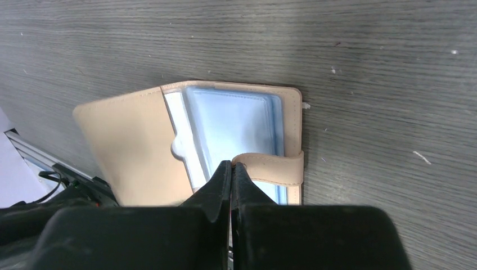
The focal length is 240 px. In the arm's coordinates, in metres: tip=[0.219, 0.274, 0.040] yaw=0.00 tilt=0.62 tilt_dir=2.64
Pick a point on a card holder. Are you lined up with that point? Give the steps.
Card holder: pixel (234, 120)
Going straight down, the gripper lands at: (254, 143)
Gap right in the picture ≈ -0.016 m
Gap up in the picture ≈ 0.014 m
Picture right, in the arm's axes = (cos(yaw), sin(yaw)) = (cos(0.00), sin(0.00)) = (1.000, 0.000)
Picture up, in the arm's axes = (-sin(yaw), cos(yaw)) = (0.000, 1.000)
Move = gap right × picture right + gap up × picture up = -0.016 × (1.000, 0.000) + 0.014 × (0.000, 1.000) = (-0.016, 0.014) m
New position = tip + move = (0.219, 0.274) + (-0.016, 0.014) = (0.203, 0.288) m
Length of the move = √((-0.016)² + 0.014²) = 0.021 m
Lined up (within 0.02 m)? 0.021 ≥ 0.02, so no
